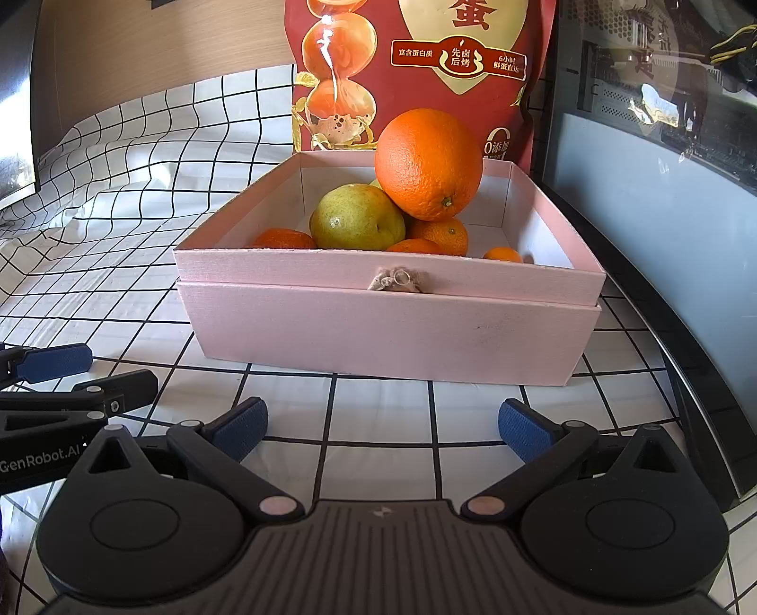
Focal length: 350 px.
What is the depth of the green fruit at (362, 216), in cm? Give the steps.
Actual size ≈ 5.9 cm
Endpoints: (311, 215), (403, 218)
Size in pixels = √((403 - 311)² + (218 - 215)²) = 92 px
Depth = focal length × actual size / size in pixels = 350 × 5.9 / 92 = 22.4 cm
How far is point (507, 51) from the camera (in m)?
0.220
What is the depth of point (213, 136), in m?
0.374
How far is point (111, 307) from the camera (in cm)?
22.0
